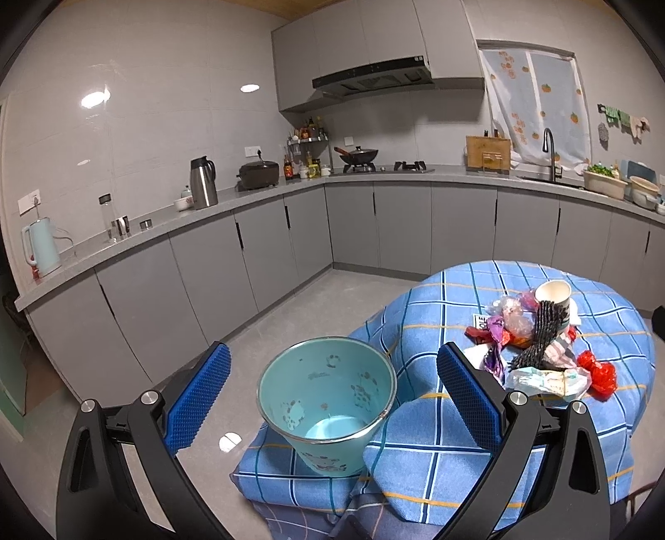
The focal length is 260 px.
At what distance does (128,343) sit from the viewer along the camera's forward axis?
2.801 ft

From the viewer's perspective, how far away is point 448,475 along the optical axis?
22.1 centimetres

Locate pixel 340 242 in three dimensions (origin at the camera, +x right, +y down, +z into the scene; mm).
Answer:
(64, -248, 2067)

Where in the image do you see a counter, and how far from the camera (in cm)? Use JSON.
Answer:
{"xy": [249, 195], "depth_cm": 133.7}

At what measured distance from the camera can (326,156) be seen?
241.6 cm

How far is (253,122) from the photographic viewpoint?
187.1 centimetres

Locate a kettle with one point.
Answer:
[40, 249]

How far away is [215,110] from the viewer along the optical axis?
1.536 m

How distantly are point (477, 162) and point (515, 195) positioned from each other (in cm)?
56.1

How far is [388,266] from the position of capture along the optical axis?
6.309 ft

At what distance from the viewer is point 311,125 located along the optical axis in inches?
85.48

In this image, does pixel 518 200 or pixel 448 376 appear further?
pixel 518 200

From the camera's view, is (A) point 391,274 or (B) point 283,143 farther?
(B) point 283,143

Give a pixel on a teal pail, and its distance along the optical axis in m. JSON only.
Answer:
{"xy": [328, 403], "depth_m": 0.508}

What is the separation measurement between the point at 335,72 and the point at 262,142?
891mm

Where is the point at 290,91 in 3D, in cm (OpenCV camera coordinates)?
(-38.5, -166.4, 190.3)

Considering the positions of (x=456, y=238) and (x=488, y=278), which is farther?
(x=456, y=238)

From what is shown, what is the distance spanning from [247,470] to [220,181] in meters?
1.887

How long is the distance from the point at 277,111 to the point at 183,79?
1.002 m

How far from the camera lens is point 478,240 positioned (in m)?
1.451
